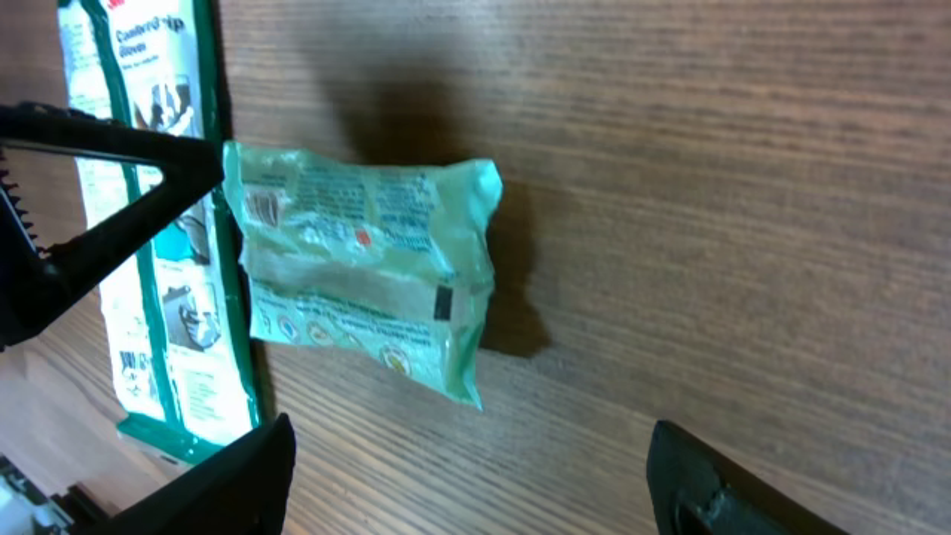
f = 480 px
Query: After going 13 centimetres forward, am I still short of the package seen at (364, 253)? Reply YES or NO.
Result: NO
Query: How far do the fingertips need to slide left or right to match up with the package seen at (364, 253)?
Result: left 0.035 metres
